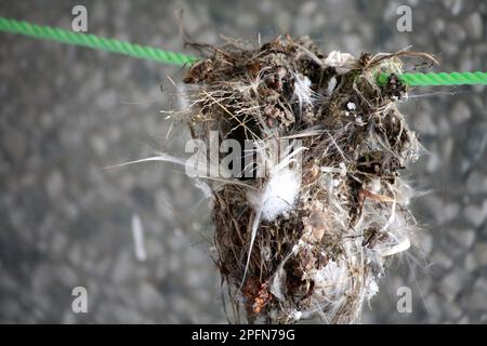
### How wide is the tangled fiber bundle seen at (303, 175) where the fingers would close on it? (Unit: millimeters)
100 millimeters

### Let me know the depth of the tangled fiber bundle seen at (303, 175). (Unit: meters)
0.46 meters

